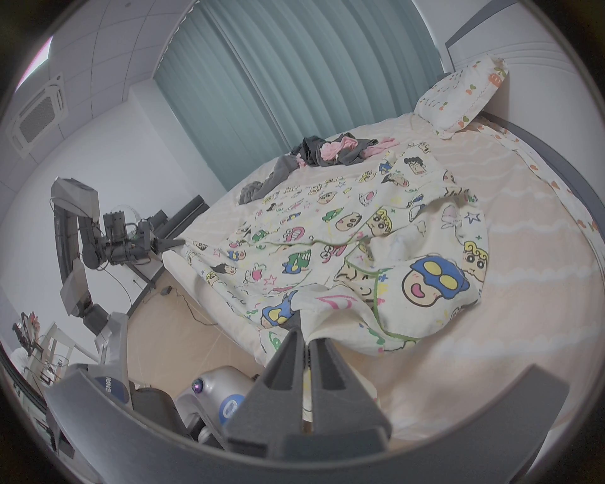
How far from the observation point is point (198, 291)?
36.8 cm

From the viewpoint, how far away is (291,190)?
522 millimetres

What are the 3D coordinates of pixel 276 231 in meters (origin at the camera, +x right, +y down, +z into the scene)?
(-0.055, -0.025, 0.356)

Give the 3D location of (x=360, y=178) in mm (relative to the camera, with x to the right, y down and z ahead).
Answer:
(142, -158, 371)

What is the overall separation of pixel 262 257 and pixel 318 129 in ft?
5.404

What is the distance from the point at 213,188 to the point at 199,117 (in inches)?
46.79

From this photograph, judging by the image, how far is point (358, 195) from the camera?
32.8cm

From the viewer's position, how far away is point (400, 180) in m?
0.278

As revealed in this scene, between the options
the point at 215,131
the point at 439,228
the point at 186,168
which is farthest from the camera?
the point at 186,168

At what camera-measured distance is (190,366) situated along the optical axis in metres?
0.678

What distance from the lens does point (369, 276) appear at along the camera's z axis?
0.560ft

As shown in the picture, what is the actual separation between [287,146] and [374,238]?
1878 millimetres

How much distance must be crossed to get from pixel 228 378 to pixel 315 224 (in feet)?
1.476

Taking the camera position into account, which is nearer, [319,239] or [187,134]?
[319,239]

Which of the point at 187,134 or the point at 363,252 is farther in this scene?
the point at 187,134

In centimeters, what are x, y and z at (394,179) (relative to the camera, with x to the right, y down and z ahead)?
(17.7, -12.3, 27.7)

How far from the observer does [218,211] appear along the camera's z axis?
93.8cm

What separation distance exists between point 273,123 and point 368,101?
1020 millimetres

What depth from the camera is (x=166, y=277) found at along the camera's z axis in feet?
6.278

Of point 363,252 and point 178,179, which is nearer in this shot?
point 363,252

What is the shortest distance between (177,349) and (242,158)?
7.530 ft

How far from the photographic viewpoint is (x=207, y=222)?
87.4 cm

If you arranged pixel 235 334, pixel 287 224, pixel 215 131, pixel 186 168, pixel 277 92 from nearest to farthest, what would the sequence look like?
pixel 235 334 → pixel 287 224 → pixel 277 92 → pixel 215 131 → pixel 186 168
